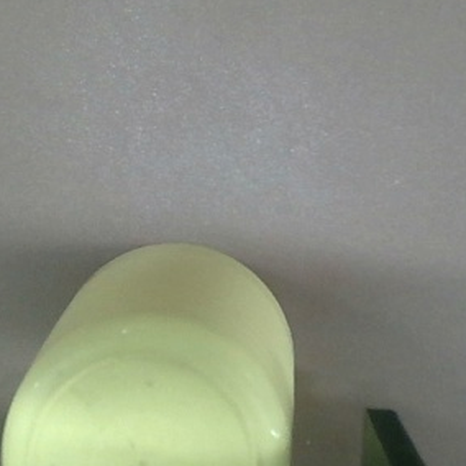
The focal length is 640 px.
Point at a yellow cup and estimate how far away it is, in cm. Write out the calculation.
Position in the image: (148, 425)
Edge pixels: (9, 415), (291, 415)
Apparent size = 291 − 9 = 282 px
True size ≈ 5.4 cm
Depth = focal length × true size ÷ apparent size = 640 × 5.4 ÷ 282 = 12.3 cm
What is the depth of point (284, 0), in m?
0.203
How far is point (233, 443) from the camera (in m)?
0.116
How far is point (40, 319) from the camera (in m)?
0.201
